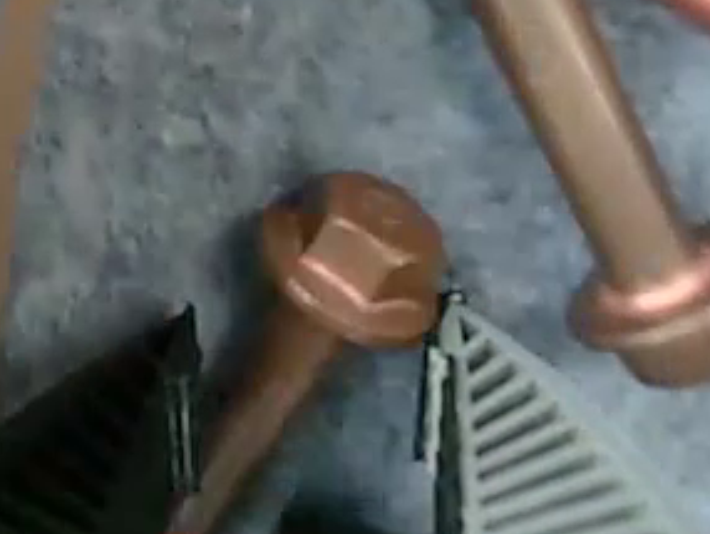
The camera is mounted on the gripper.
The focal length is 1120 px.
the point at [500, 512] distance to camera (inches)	4
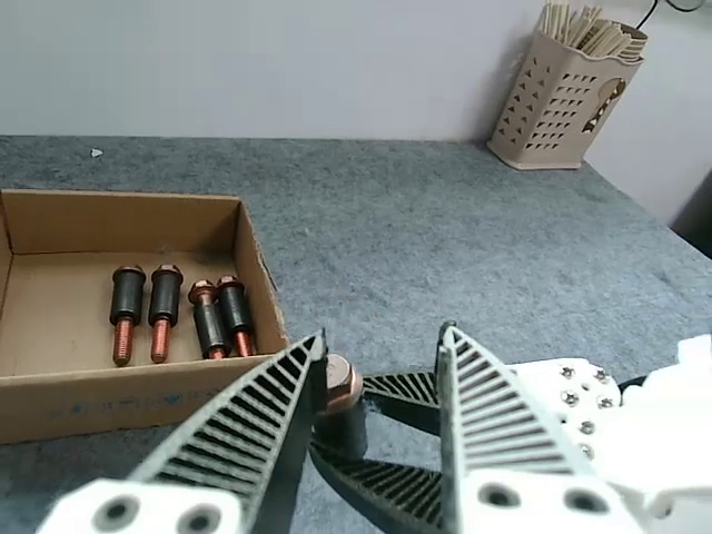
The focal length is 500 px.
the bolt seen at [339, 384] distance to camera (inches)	6
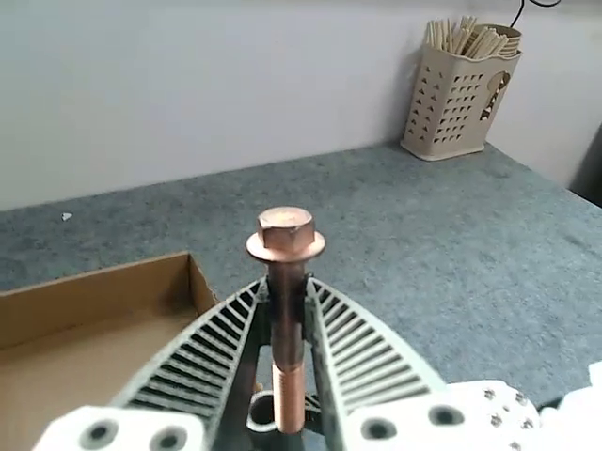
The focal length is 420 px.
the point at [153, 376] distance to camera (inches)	4
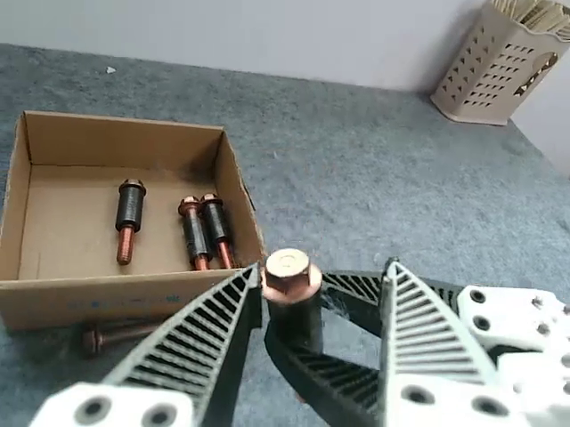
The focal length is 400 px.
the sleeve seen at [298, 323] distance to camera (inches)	5
